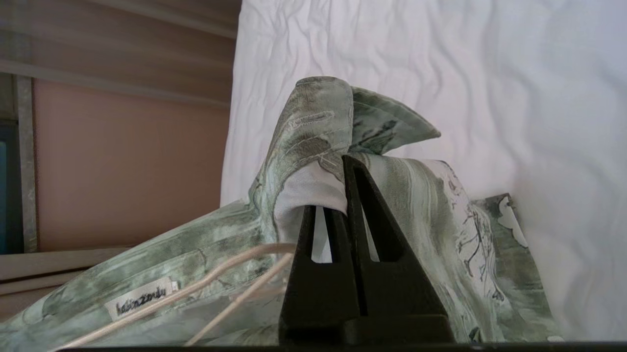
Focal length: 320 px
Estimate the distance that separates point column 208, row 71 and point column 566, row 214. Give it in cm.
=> Measured point to point, point column 208, row 71 and point column 566, row 214 are 161.1 centimetres apart.
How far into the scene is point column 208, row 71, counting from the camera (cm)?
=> Along the camera's viewing axis, point column 208, row 71 is 158.0 centimetres out.
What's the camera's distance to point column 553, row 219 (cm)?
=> From where the picture was taken, point column 553, row 219 is about 26.9 centimetres away.
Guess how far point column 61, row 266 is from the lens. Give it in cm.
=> Point column 61, row 266 appears at a camera distance of 146.0 centimetres.
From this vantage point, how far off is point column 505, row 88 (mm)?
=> From the viewpoint of this photo, point column 505, row 88 is 312 millimetres away.
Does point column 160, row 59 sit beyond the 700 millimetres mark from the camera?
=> Yes
